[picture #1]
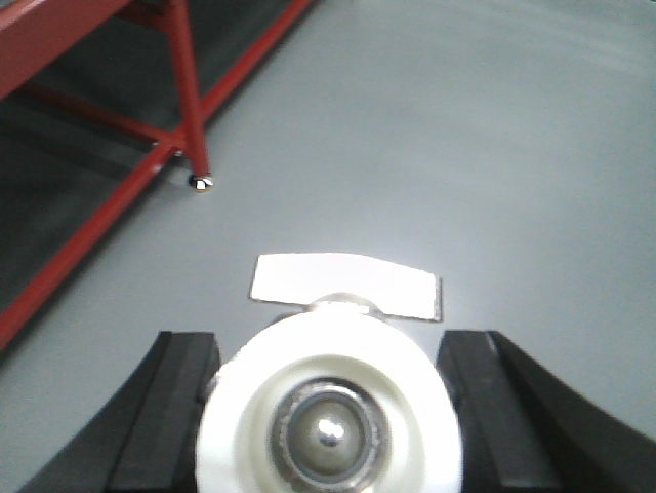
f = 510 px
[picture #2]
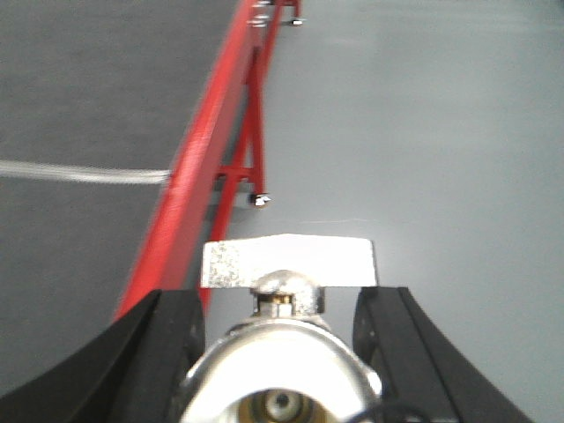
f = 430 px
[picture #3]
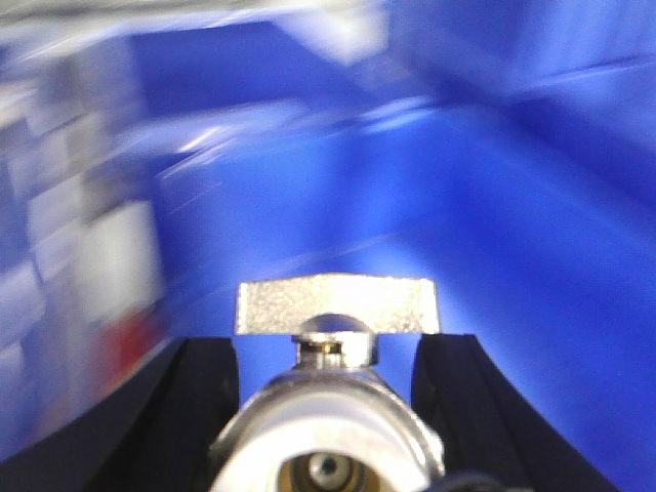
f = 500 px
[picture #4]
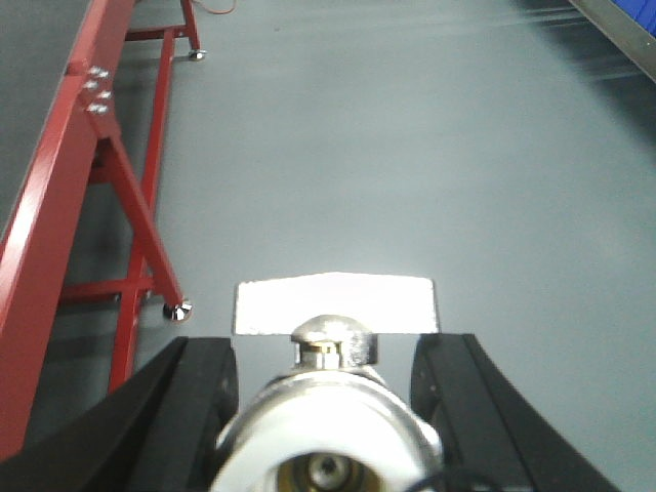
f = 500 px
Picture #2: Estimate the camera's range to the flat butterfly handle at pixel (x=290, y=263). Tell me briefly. 12 cm from the camera.
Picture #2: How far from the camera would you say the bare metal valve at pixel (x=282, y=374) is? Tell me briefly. I'd estimate 9 cm.
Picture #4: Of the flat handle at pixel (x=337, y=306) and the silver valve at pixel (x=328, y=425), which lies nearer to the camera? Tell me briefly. the silver valve
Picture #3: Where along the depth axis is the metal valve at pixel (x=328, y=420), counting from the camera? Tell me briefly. Approximately 9 cm.
